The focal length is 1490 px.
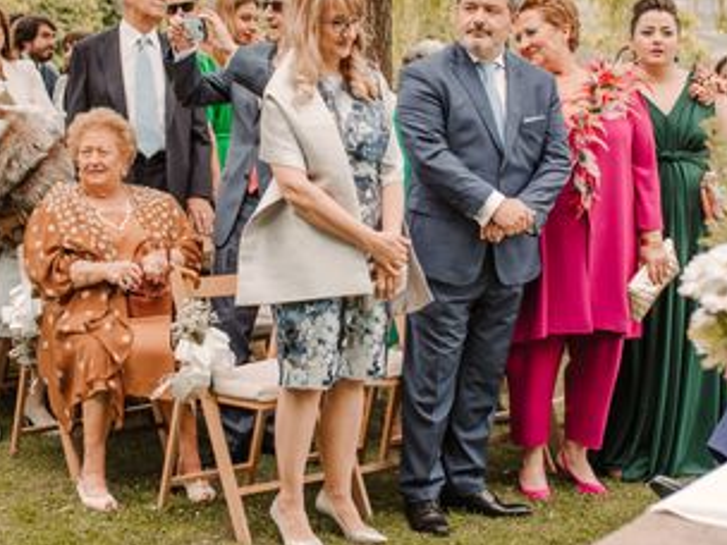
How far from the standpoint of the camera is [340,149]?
5.15 metres

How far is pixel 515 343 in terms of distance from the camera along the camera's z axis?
6168 mm

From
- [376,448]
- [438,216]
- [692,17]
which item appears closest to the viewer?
[438,216]

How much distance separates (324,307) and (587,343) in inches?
64.0

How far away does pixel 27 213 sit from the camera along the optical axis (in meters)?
6.60

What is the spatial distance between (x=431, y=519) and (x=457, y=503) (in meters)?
0.34

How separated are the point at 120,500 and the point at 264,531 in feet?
2.36

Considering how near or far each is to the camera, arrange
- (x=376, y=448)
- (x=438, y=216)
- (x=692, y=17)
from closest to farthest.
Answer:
(x=438, y=216) < (x=376, y=448) < (x=692, y=17)

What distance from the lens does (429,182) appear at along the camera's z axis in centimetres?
559

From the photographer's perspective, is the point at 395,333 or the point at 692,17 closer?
the point at 395,333

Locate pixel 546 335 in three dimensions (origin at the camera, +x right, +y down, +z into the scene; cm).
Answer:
(74, 25, 606)

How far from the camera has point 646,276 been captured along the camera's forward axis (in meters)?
6.21

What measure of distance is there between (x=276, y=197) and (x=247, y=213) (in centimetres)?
126

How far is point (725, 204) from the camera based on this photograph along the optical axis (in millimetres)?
2775

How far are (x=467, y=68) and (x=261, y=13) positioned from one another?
2.48 m

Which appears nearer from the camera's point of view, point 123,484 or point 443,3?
point 123,484

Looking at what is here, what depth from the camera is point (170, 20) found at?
6.51 metres

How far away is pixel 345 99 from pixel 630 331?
1732 millimetres

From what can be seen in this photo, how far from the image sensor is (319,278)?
515 centimetres

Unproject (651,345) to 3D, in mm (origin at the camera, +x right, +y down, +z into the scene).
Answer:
(1259, 317, 6565)

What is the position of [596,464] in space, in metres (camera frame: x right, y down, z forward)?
(1.02, 0.84, 6.62)

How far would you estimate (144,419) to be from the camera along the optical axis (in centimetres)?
706

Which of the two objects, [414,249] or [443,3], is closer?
[414,249]
